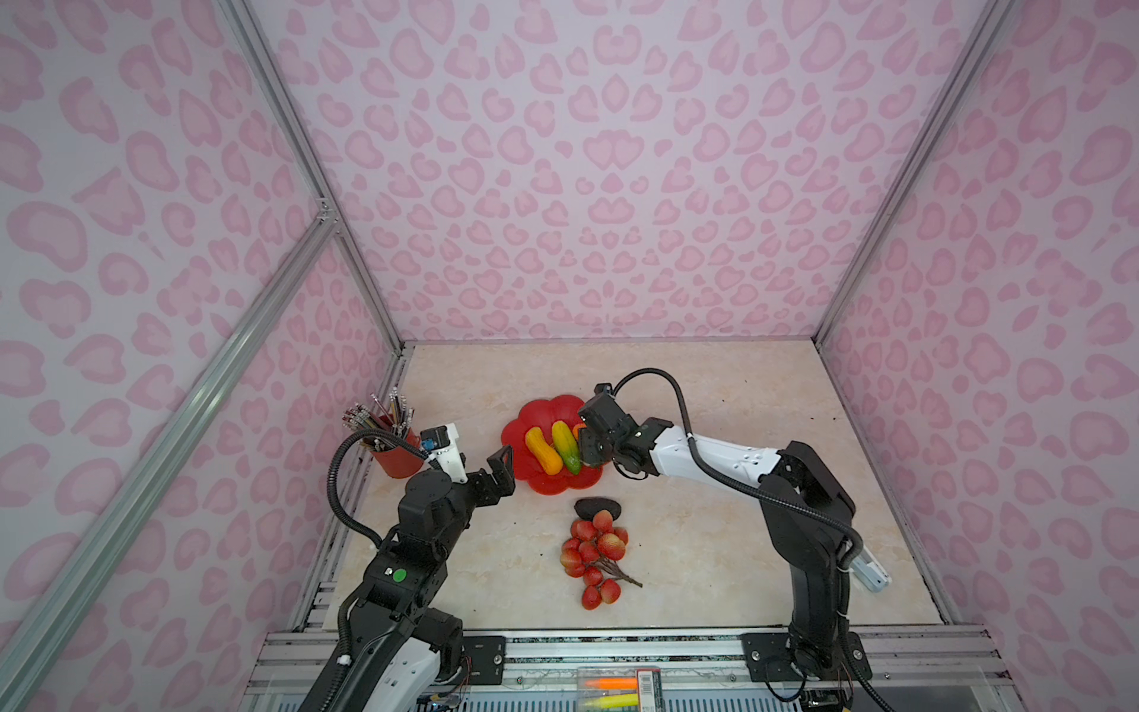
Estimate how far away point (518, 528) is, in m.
0.90
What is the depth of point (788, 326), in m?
1.25
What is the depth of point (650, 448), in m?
0.65
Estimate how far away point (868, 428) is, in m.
1.09
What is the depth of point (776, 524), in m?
0.51
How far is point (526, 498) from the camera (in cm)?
93.5
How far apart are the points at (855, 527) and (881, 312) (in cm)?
49.8
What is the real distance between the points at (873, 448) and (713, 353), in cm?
44.3
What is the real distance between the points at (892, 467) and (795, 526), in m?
0.69
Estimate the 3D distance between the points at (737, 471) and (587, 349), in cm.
73.1
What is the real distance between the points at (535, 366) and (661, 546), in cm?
55.7
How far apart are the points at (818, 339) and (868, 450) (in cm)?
34.0
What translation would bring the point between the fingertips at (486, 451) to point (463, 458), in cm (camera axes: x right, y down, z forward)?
-4.2, 1.5, 1.2
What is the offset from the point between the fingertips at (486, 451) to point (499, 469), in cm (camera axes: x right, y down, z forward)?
4.0, 1.3, -8.8
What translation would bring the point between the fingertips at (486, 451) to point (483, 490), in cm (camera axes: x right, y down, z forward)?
1.7, 4.3, -9.6
